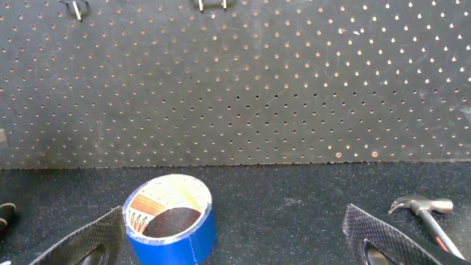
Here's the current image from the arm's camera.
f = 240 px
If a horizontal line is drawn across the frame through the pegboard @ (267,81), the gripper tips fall below it.
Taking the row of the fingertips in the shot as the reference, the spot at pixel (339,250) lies below it.
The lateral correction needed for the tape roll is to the left.
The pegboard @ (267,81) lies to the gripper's right.
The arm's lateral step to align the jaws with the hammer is 20.5 centimetres right.
